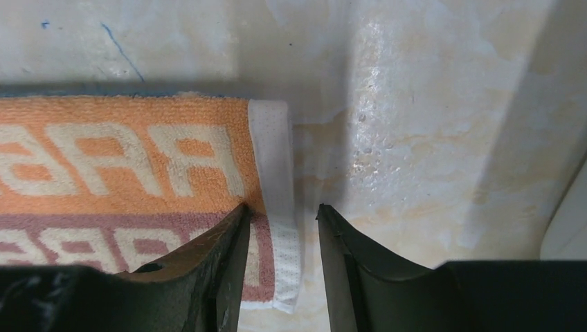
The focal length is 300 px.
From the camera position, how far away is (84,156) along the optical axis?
129 millimetres

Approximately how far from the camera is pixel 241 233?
11.6cm

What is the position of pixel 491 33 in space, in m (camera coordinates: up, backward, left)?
(0.050, -0.111, -0.074)

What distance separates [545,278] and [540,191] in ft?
0.475

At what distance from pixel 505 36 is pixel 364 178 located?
0.257 ft

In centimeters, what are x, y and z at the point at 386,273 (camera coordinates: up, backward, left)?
(-2.3, -6.6, -2.0)

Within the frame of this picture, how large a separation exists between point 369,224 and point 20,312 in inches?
5.73

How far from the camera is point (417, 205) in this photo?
0.495ft

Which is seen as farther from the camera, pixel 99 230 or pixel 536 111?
pixel 99 230

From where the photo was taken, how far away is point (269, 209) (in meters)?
0.142

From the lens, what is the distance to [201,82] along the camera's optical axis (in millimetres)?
123

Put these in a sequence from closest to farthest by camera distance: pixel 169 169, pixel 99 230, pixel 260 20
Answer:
pixel 260 20 → pixel 169 169 → pixel 99 230

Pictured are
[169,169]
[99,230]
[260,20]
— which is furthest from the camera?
[99,230]

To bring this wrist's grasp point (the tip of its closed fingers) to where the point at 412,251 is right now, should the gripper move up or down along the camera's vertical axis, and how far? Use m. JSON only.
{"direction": "down", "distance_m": 0.026}

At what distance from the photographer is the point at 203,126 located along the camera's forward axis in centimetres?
12.0

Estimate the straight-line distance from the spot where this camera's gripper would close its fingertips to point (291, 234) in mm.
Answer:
13

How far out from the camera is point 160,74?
12.2 centimetres

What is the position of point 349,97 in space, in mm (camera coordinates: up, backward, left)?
(29, -124, -23)

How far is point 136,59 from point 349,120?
3.56 inches

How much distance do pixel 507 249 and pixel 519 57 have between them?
10.6 cm

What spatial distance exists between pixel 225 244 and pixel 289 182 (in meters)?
0.047

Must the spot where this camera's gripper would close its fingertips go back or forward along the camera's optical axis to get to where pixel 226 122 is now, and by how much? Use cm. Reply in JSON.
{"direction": "back", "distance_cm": 3.0}

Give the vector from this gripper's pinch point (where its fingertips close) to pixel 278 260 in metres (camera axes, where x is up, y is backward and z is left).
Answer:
(-0.028, -0.009, 0.004)

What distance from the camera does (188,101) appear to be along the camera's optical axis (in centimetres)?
11.7

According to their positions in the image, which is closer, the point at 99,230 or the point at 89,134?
the point at 89,134

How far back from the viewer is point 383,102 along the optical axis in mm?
125
